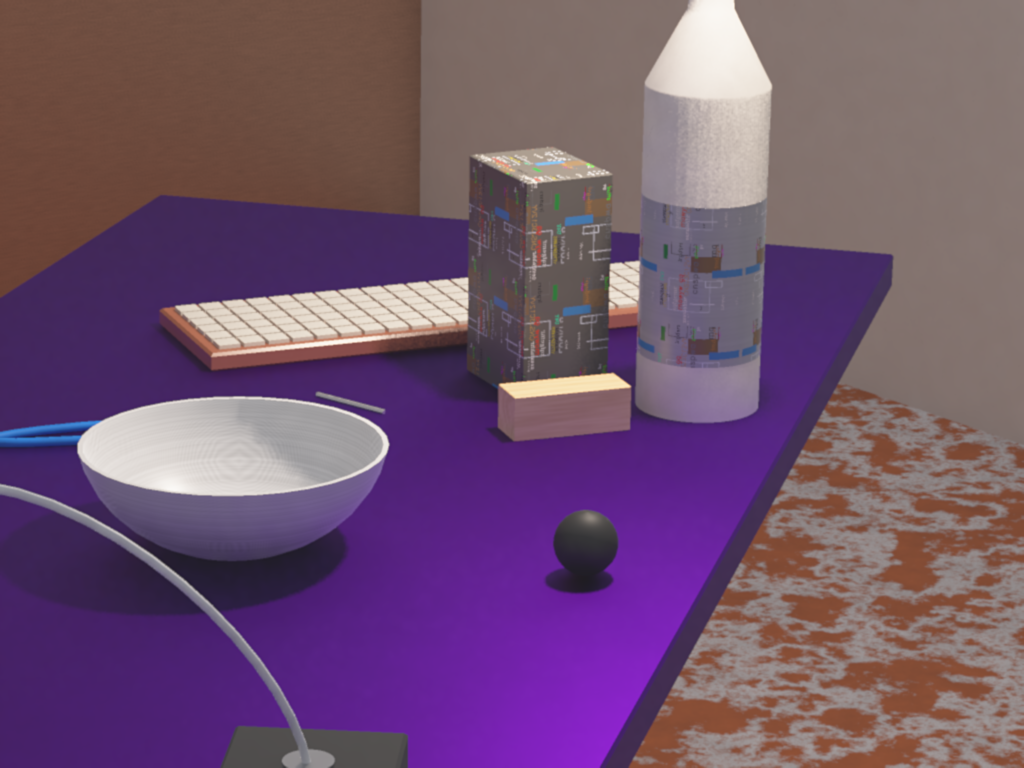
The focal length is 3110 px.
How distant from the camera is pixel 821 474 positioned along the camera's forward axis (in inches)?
187.66

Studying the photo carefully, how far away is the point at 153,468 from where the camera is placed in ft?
6.536

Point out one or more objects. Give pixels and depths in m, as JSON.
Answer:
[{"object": "box", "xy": [538, 266], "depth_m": 2.194}, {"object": "ball", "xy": [585, 542], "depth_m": 1.874}]

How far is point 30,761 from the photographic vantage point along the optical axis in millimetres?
1625

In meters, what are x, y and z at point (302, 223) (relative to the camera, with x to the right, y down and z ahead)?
(-0.182, -0.139, 2.702)

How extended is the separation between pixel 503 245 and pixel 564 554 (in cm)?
39.3

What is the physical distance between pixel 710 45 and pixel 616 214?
347.4 cm

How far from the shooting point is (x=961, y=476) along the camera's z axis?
476.8 cm

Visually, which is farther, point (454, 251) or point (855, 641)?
point (855, 641)

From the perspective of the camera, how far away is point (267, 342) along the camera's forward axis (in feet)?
7.567

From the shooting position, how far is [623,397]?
2.160m

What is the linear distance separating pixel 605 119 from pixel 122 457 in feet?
12.004

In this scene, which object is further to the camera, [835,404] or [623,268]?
[835,404]

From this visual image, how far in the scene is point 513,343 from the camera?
222.1 cm

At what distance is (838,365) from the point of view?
236.8 centimetres

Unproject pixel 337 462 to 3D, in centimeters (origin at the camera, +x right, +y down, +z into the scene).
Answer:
(-11.2, 5.0, 199.1)

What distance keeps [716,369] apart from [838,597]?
2138 mm

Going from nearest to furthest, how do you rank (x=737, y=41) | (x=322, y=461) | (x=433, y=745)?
1. (x=433, y=745)
2. (x=322, y=461)
3. (x=737, y=41)
